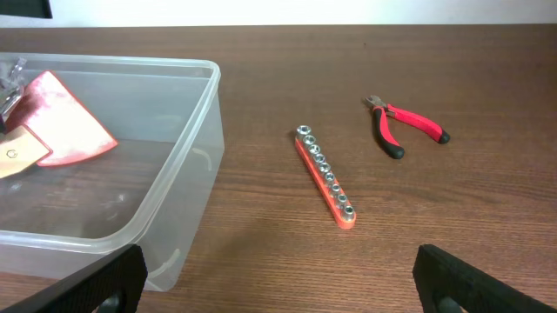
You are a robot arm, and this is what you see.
Prompt: Along the approach axis only, how far from the fingertips to the wooden handle, in inches? No need to be exact.
Response: 7 in

Prompt: How far away is the container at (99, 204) from the hand's fingertips, in inches? No need to be exact.
Response: 10 in

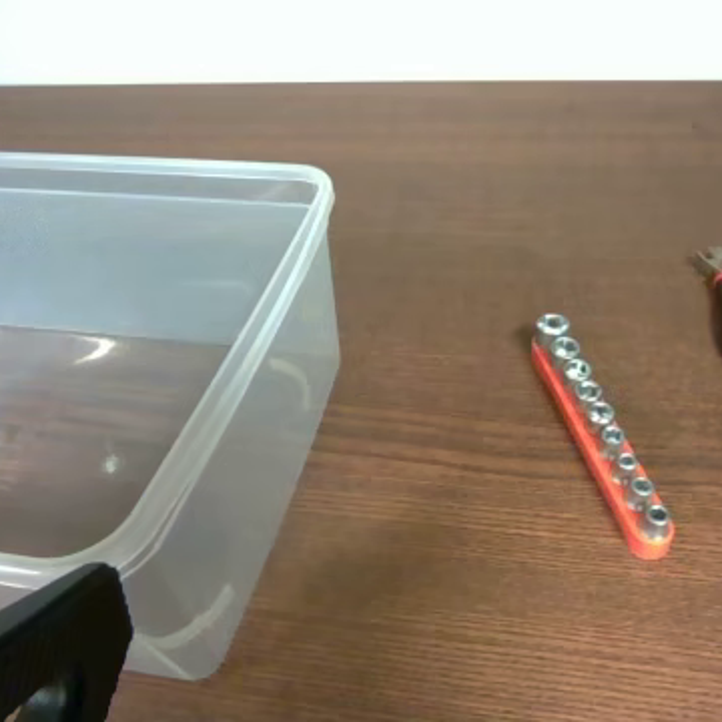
Prompt: Along the approach axis only, how far from the fingertips to the container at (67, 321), in inches? No need to be exact.
Response: 10 in

Prompt: How far away is the orange socket rail from the hand's fingertips, in inches? No need to be exact.
Response: 7 in

